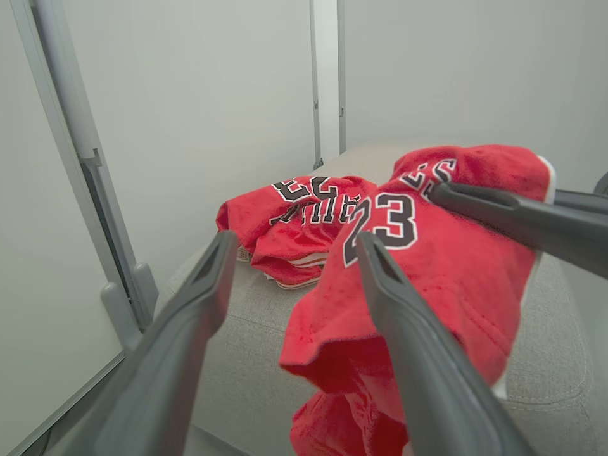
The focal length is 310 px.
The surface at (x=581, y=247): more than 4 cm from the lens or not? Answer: Yes.
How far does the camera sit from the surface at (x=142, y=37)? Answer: 61.2 cm.
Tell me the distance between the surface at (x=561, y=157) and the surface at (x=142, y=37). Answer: 122.0 cm.
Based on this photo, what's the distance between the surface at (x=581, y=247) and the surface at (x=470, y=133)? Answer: 112.5 cm.
